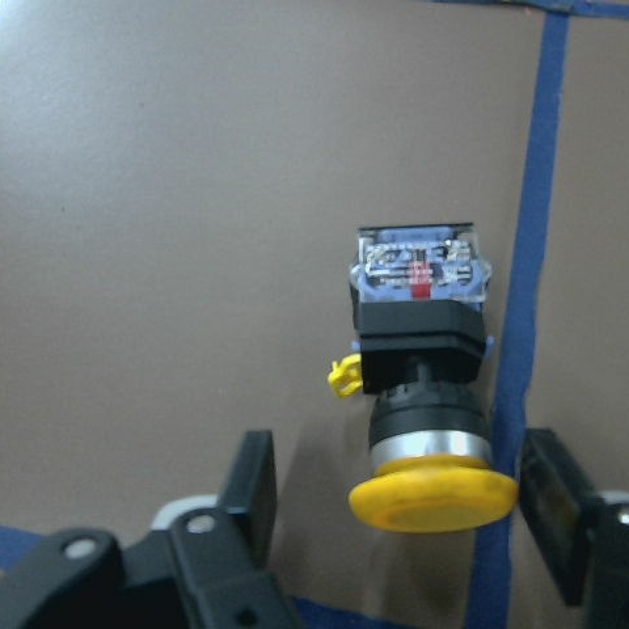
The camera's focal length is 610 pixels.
Question: Find the depth of the yellow cap at pixel [438, 494].
1. 7.7 cm
2. 21.2 cm
3. 12.8 cm
4. 4.7 cm
Answer: 3

